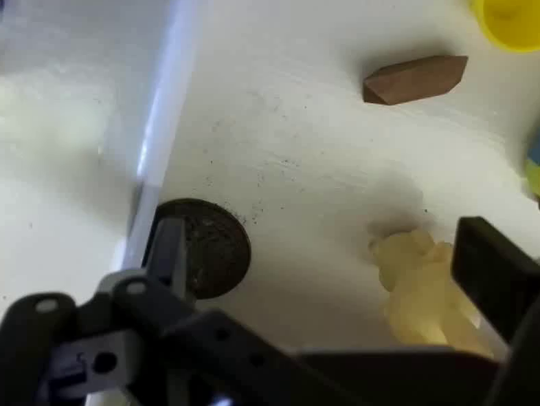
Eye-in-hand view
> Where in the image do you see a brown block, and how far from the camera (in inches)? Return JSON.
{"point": [415, 80], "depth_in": 12.8}
